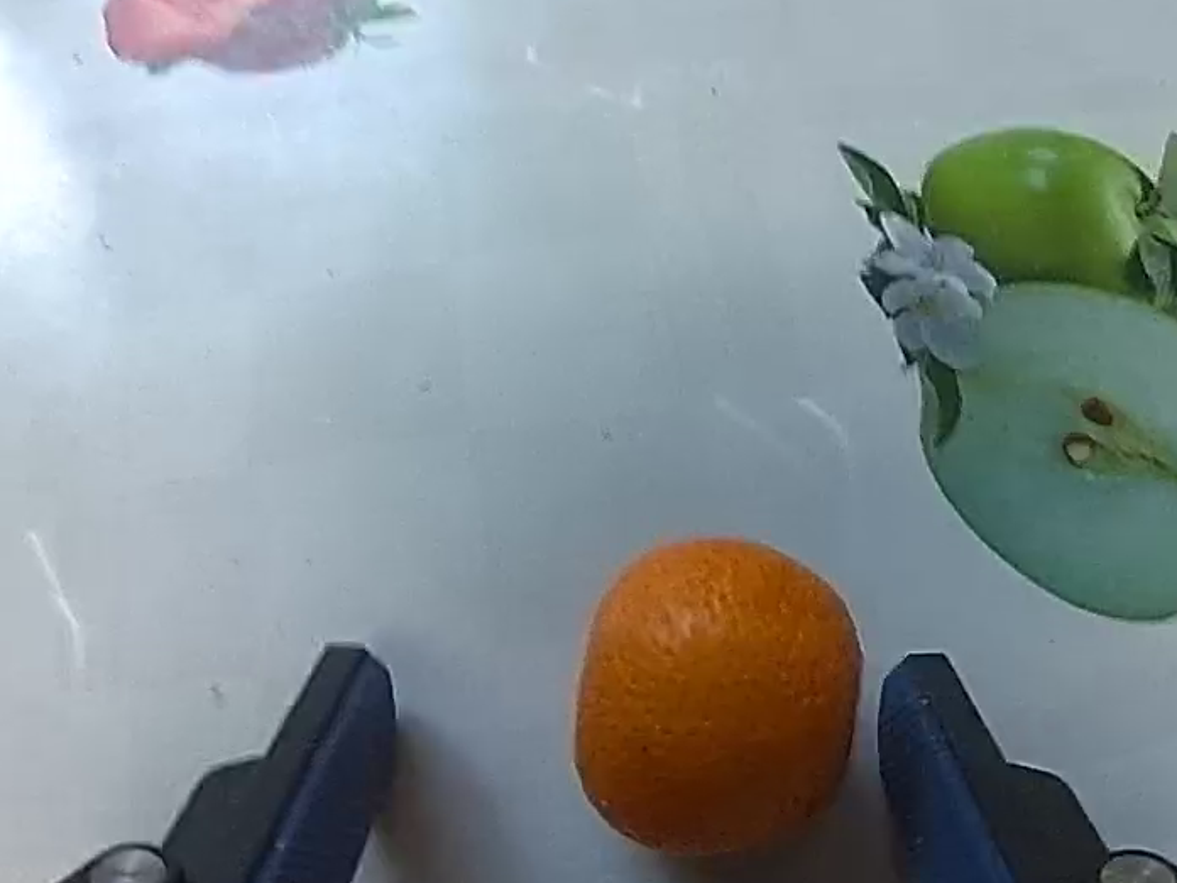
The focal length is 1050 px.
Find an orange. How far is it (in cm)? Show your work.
Position in the image: (722, 653)
Edges: (579, 685), (855, 711)
Apparent size = √((855 − 579)² + (711 − 685)²) = 277 px
Actual size ≈ 2.8 cm
Depth = focal length × actual size ÷ apparent size = 1050 × 2.8 ÷ 277 = 10.6 cm
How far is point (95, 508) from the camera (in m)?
0.135
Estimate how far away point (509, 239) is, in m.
0.159
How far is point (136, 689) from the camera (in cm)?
12.3
